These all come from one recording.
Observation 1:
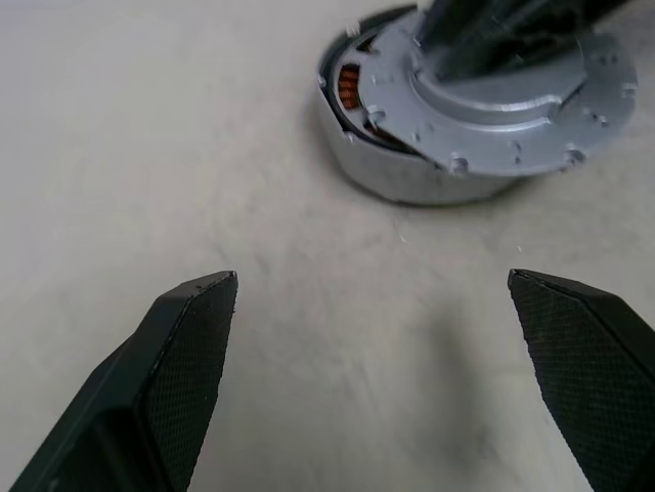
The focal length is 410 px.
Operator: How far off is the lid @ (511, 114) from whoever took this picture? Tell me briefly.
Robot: The camera is 9.5 cm from the lid @ (511, 114).
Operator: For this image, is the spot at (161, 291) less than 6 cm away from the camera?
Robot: No
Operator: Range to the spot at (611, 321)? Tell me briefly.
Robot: The spot at (611, 321) sits about 6.2 cm away.
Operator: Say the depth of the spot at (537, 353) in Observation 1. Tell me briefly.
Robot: Its depth is about 8.4 cm.
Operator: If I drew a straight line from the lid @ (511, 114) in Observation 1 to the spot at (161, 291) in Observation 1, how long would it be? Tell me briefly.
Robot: Best guess: 10.3 cm.
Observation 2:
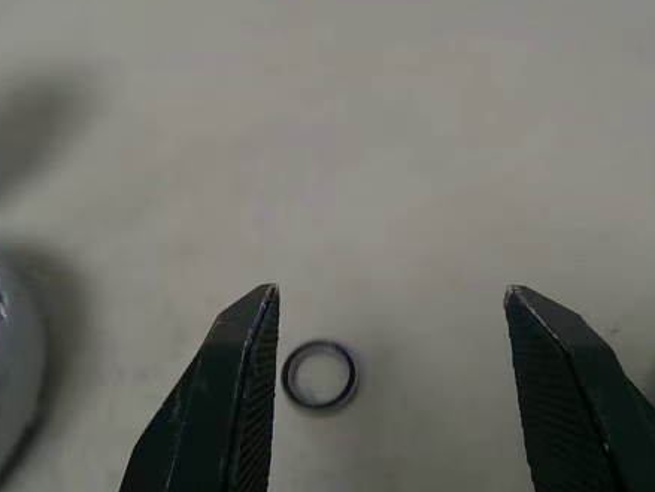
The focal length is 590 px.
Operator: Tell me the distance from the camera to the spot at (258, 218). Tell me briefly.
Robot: I'd estimate 16.8 cm.
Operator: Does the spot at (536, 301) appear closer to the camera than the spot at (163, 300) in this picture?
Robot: Yes
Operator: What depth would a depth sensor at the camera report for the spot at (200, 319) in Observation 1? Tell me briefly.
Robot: It's about 7.1 cm away.
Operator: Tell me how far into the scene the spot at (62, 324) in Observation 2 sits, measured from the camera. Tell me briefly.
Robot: About 15.5 cm.
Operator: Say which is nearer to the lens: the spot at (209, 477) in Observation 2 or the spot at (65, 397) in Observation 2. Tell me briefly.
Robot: It's the spot at (209, 477) in Observation 2.
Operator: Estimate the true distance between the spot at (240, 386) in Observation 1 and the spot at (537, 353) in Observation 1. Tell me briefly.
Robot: ~6.5 cm
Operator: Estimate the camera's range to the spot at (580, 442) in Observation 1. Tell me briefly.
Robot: Maybe 6.8 cm.
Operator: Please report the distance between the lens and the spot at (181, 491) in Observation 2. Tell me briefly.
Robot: The depth is 6.3 cm.
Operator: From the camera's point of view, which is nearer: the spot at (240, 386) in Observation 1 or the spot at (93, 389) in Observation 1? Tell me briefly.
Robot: The spot at (93, 389) in Observation 1 sits closer.
